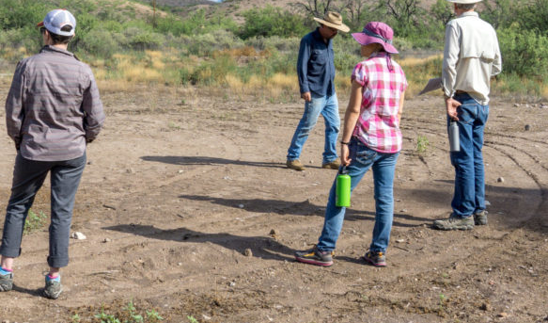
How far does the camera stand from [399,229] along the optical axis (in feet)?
20.9

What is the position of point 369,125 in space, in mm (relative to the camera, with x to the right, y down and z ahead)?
(692, -259, 4990)

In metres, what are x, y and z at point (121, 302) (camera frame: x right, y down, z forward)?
(-1.00, 0.92, 4.59)

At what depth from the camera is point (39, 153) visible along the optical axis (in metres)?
4.20

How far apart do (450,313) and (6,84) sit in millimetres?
17708

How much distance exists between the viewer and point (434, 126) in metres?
12.1

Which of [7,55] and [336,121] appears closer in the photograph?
[336,121]

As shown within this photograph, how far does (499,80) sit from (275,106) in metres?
6.31

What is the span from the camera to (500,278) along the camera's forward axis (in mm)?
5107

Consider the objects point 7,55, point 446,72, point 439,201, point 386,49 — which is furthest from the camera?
point 7,55

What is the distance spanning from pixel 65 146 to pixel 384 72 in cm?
226

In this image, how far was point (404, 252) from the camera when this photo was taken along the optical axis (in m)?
5.71

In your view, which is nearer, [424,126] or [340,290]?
[340,290]

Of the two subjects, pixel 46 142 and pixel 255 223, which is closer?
pixel 46 142

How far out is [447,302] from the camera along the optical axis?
15.3 ft

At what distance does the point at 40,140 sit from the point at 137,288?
1287 millimetres

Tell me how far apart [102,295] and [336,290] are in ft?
5.24

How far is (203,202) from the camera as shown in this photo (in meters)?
7.17

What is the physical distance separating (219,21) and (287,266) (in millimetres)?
50595

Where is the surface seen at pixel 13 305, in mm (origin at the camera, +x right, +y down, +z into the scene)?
(-1662, 916, 4465)

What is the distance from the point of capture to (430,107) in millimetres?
14436

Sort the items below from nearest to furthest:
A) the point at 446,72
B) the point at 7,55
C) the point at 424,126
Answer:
the point at 446,72, the point at 424,126, the point at 7,55

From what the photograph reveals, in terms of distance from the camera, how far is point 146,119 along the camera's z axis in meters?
13.1
